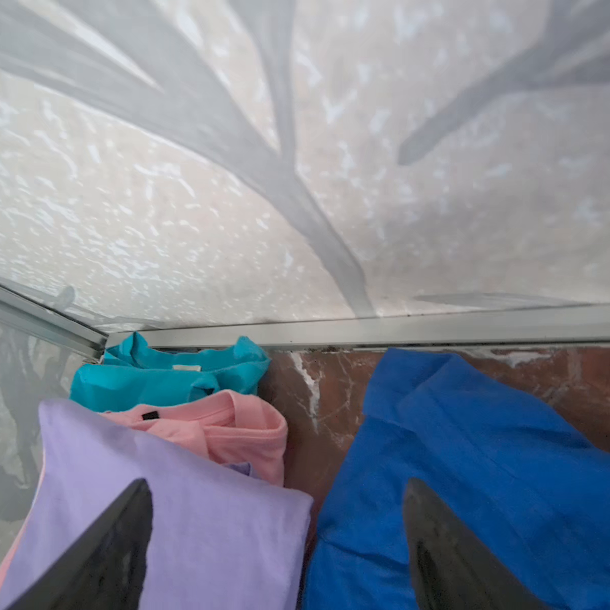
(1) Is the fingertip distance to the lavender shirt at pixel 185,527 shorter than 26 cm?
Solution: Yep.
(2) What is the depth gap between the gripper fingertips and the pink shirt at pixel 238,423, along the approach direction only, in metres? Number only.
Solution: 0.128
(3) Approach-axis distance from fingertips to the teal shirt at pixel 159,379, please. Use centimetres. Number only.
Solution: 19.7
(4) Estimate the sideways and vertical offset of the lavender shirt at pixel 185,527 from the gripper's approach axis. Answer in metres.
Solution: left by 0.051 and down by 0.109
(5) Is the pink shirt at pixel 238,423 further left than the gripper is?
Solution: Yep.
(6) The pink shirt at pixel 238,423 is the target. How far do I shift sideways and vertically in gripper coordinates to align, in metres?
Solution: left by 0.025 and down by 0.099
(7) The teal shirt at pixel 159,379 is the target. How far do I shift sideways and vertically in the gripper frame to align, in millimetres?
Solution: left by 106 and down by 116
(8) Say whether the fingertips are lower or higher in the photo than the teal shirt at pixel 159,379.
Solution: Lower.
